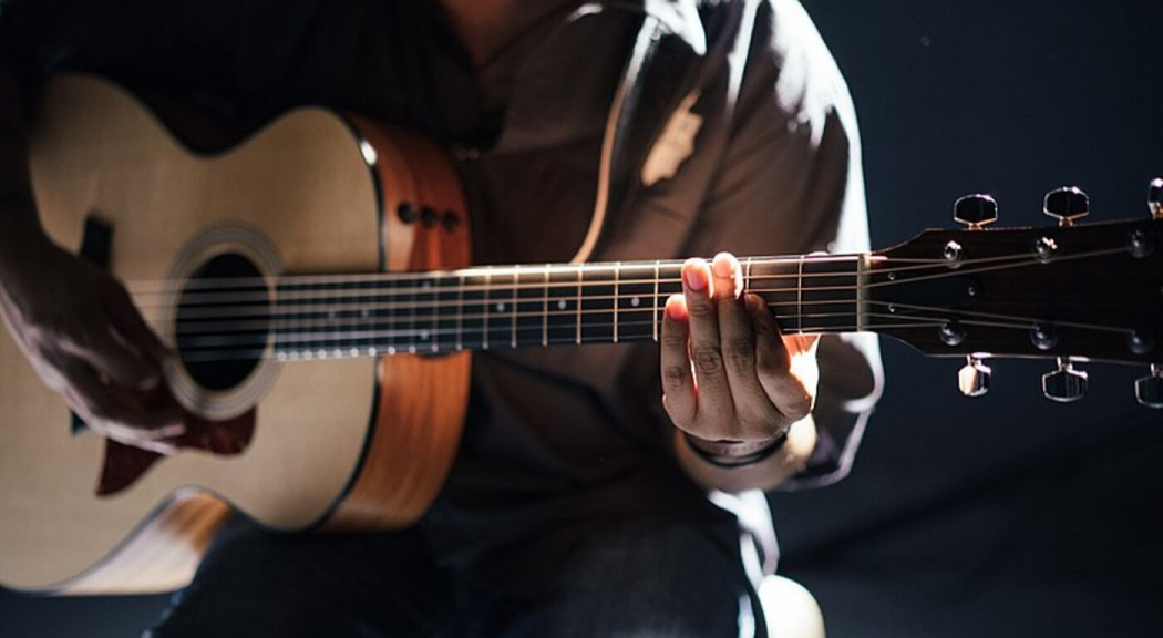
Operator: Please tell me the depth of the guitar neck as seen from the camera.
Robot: 1.18 m
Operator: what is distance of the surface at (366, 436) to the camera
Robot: 1.25 m
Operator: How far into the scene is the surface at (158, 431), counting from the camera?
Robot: 1.32 m
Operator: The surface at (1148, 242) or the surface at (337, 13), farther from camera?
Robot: the surface at (337, 13)
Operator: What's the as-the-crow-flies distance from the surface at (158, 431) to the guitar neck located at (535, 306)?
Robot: 0.32 m
